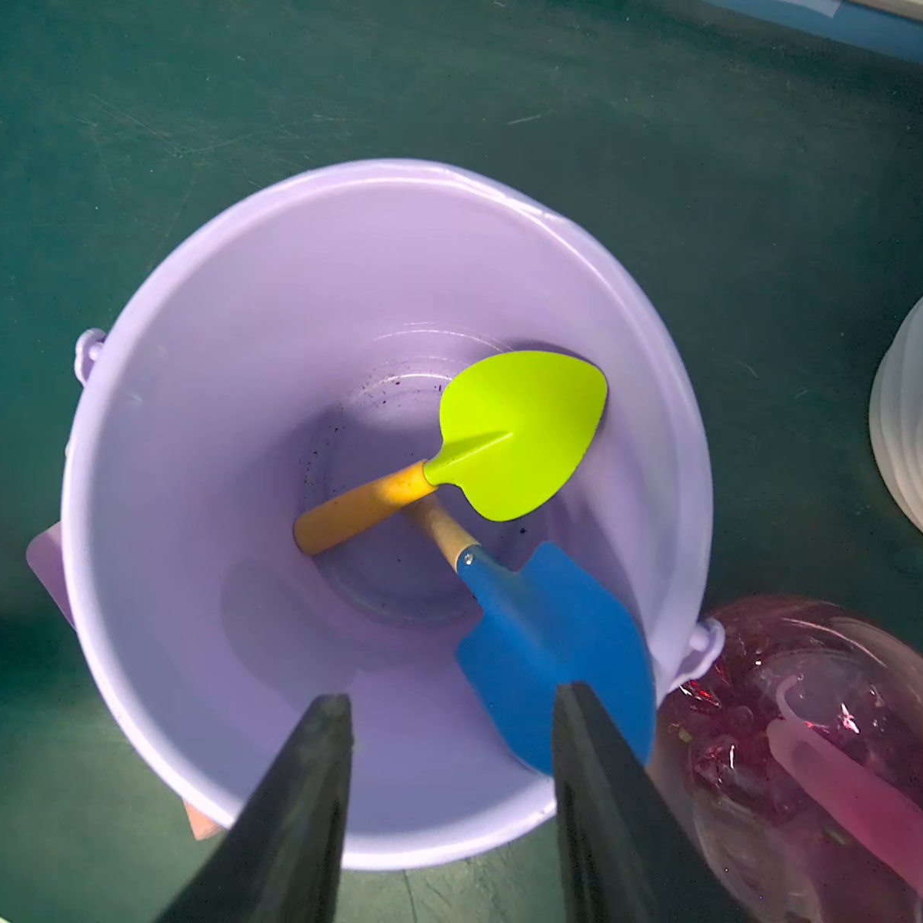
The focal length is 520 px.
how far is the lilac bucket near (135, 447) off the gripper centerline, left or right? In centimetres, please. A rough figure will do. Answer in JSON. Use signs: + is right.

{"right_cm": -11}

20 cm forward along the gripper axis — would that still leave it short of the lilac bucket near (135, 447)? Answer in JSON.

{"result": false}

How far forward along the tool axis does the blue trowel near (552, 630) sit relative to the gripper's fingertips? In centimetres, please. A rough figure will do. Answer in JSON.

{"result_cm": 7}

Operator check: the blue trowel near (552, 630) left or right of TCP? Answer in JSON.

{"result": "right"}

